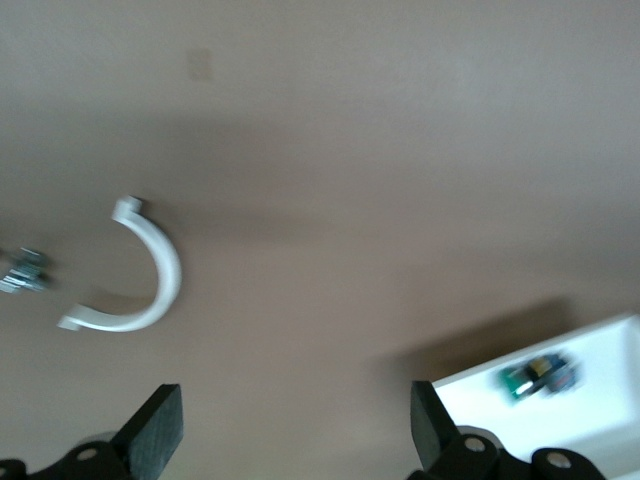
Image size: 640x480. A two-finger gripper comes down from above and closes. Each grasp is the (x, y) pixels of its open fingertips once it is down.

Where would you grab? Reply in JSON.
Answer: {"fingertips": [[153, 285], [180, 299]]}

